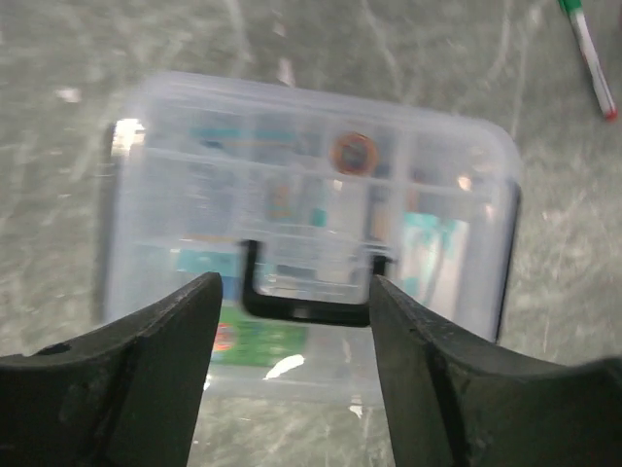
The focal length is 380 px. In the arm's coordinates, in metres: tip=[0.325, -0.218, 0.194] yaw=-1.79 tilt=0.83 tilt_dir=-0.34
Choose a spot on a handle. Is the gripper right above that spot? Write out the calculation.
Handle: pixel (286, 308)
Going straight down, the gripper lands at: (301, 266)
Error right in the image ~ -0.009 m
Error up in the image ~ -0.023 m
Image right, in the arm's axes = (cos(yaw), sin(yaw)) = (cos(-1.79), sin(-1.79)) = (-0.217, -0.976)
Image up, in the arm's axes = (-sin(yaw), cos(yaw)) = (0.976, -0.217)
Move = error right * image right + error up * image up = -0.009 * (-0.217, -0.976) + (-0.023) * (0.976, -0.217) = (-0.020, 0.014) m
Goal = tip + move = (0.325, -0.218) + (-0.020, 0.014) = (0.305, -0.204) m
Length of the move = sqrt((-0.020)**2 + 0.014**2) = 0.024 m
Lined up (within 0.02 m)? 0.024 >= 0.02, so no
